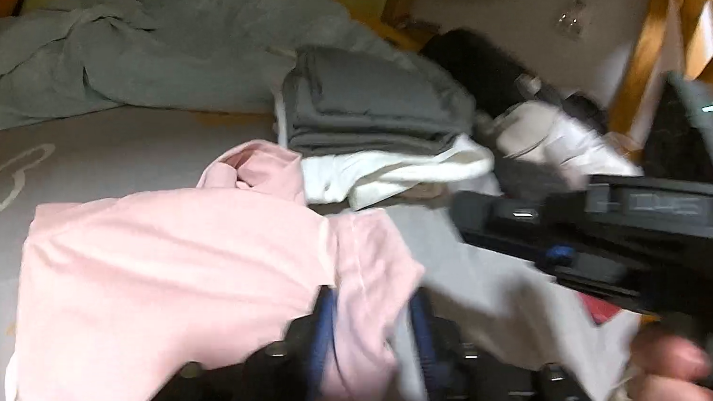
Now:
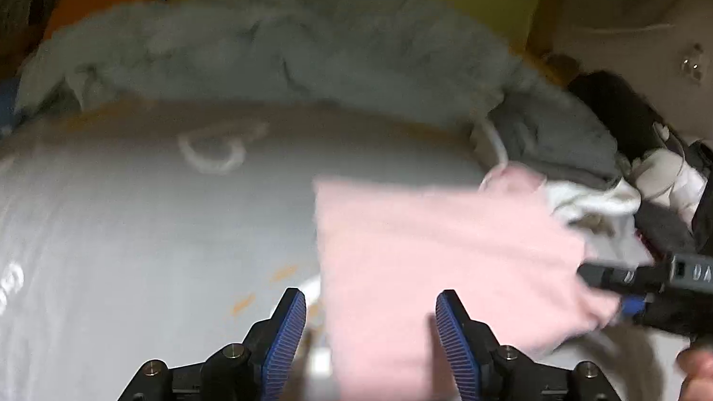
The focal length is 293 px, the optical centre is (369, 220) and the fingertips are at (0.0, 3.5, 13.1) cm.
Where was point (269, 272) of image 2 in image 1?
[5, 325]
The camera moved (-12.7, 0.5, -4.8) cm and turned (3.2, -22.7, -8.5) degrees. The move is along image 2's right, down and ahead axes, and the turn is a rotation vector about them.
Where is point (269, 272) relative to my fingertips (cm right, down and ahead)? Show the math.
In image 1: (5, 325)
Lens distortion: too large to triangulate
Estimated depth ~ 17.4 cm
Right of the camera ~ -6.3 cm
Down from the camera ~ 3.2 cm
From the fingertips = (right, down, depth) - fingertips = (-6.3, 3.2, 17.4) - (0.0, 3.5, 13.1) = (-6.3, -0.3, 4.3) cm
Between the fingers? no
